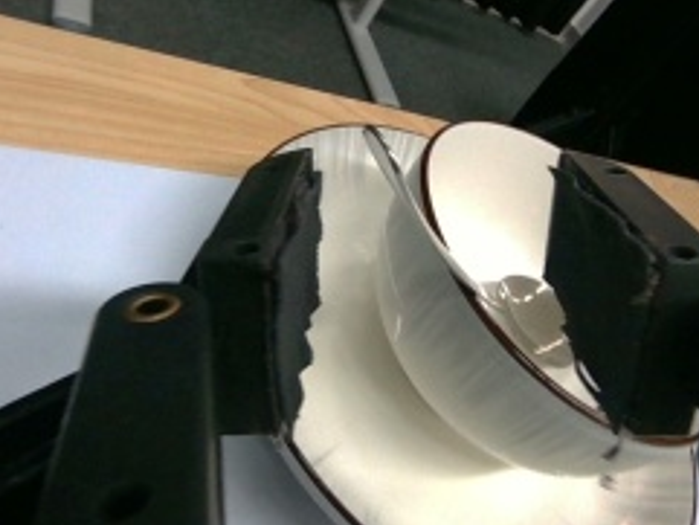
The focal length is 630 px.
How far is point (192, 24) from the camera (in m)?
1.433
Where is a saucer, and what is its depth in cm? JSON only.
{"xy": [387, 465], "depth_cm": 18.0}
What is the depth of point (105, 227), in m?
0.197
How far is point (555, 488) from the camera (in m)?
0.208
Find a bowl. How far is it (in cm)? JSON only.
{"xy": [503, 390], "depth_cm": 15.0}
